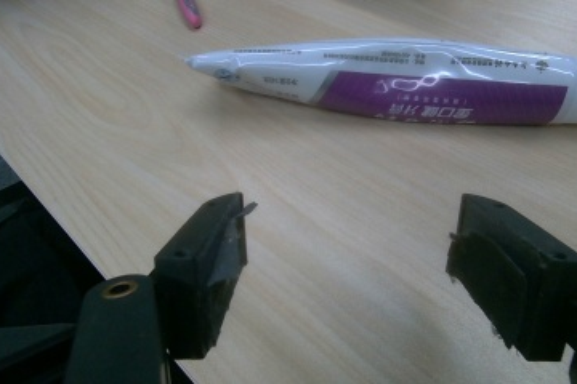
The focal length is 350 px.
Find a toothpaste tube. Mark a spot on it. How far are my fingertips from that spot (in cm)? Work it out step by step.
Where the fingertips would meet: at (345, 212), depth ≈ 11.2 cm
Toothpaste tube: at (412, 79), depth ≈ 15.9 cm
Forward = object depth − fingertip depth = 15.9 − 11.2 = 4.7 cm
Right of the fingertips ≈ 3.4 cm
Down from the fingertips ≈ -5.8 cm
Distance = √(forward² + right² + down²) = √(4.7² + 3.4² + (-5.8)²) = 8.2 cm
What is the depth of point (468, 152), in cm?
16.3
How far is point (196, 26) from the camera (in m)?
0.238
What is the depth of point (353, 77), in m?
0.162
